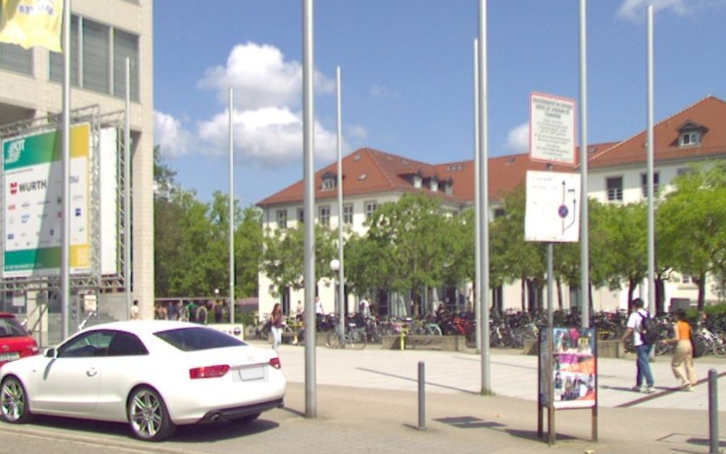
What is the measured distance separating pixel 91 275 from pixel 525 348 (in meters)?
15.8

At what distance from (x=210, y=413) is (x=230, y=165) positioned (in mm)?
25667

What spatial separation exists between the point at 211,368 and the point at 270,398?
884 mm

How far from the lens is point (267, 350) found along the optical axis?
411 inches

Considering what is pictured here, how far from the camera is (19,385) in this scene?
446 inches

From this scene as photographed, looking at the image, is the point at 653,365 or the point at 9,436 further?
the point at 653,365

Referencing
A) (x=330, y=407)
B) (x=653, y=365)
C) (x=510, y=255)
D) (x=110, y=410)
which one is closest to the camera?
(x=110, y=410)

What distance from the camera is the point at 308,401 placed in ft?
45.4

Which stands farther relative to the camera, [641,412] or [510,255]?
[510,255]

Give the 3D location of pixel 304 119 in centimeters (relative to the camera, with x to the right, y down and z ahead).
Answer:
(-82, -142, 1189)

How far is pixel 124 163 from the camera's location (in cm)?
1749

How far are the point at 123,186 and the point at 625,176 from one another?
5210 centimetres

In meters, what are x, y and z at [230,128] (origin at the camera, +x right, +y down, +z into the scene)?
(-5.38, -3.83, 34.65)

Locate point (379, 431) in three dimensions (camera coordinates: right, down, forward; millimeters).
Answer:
(184, 2396, 10291)

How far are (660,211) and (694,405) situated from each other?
14706mm

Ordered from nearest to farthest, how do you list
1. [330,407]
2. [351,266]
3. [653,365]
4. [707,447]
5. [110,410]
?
[707,447] → [110,410] → [330,407] → [653,365] → [351,266]

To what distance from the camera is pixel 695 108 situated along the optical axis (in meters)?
66.4

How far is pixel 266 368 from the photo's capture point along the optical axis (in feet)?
33.7

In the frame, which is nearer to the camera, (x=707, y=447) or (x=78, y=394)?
(x=707, y=447)

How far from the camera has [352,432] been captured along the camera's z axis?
10.2 meters

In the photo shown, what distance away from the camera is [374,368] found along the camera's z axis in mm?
22448

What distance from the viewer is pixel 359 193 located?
75784 millimetres

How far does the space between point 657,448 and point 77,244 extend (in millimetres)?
12101
